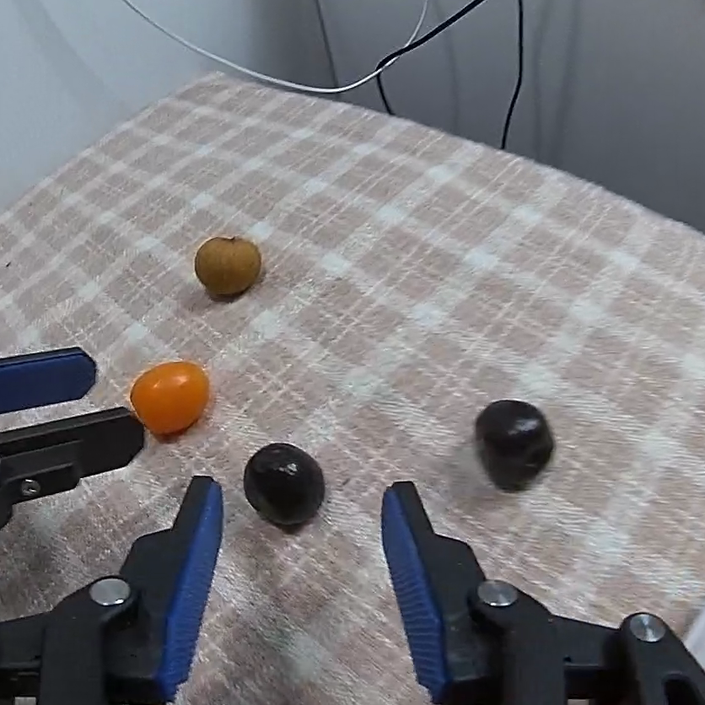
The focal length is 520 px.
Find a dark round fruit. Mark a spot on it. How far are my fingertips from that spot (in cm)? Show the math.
Where the fingertips would meet: at (301, 506), depth: about 12.9 cm
Dark round fruit: at (284, 483), depth: about 14.3 cm
Ahead = object depth - fingertip depth = 14.3 - 12.9 = 1.4 cm
Right of the fingertips: about -0.4 cm
Down from the fingertips: about -0.3 cm
Total distance = sqrt(ahead^2 + right^2 + down^2) = sqrt(1.4^2 + (-0.4)^2 + (-0.3)^2) = 1.5 cm
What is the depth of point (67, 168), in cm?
34.0
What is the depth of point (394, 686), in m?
0.119
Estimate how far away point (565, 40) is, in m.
0.290
